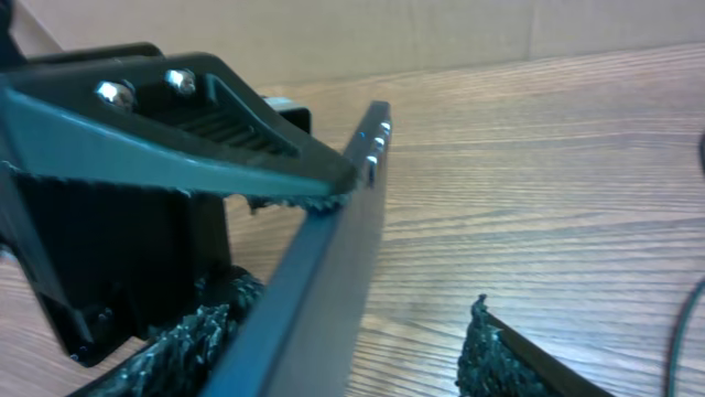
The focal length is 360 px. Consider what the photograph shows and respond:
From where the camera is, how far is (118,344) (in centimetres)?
14.0

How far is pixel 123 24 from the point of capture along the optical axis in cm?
59.4

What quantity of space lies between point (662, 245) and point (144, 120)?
1.188 ft

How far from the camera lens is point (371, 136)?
0.435 ft

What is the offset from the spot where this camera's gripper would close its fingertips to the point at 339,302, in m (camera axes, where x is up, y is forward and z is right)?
(0.007, -0.001, -0.002)

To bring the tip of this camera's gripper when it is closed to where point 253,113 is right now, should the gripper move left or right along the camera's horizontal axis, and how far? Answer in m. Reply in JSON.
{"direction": "left", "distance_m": 0.027}

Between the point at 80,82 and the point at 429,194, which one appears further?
the point at 429,194

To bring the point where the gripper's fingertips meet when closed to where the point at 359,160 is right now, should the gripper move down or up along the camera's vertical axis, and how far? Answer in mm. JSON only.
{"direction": "up", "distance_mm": 46}

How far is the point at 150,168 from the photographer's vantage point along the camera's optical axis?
0.081 metres

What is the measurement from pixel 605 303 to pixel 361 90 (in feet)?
1.307

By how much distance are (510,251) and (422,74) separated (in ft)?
1.010

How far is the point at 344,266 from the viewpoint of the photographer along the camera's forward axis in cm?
9.4

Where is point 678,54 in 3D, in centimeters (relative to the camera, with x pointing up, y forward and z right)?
(16.3, 40.7, 37.7)

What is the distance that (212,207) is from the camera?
0.502 feet

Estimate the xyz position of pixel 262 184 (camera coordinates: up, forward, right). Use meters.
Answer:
(0.003, 0.082, -0.020)

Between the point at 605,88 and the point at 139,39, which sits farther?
the point at 139,39

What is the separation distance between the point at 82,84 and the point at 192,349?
6.6 cm

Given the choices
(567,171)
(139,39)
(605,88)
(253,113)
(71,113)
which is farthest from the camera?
(139,39)

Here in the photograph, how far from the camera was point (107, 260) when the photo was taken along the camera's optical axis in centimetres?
11.6

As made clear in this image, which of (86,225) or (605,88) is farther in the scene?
(605,88)

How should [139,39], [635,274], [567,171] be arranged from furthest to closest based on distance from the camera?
1. [139,39]
2. [567,171]
3. [635,274]

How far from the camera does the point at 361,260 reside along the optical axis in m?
0.122

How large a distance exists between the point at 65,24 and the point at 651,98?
88.2cm

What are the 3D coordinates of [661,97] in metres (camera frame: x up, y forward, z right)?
(0.105, 0.375, 0.331)

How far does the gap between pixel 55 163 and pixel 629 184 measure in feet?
1.321

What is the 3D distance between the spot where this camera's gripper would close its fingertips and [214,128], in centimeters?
6.6

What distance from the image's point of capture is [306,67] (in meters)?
0.573
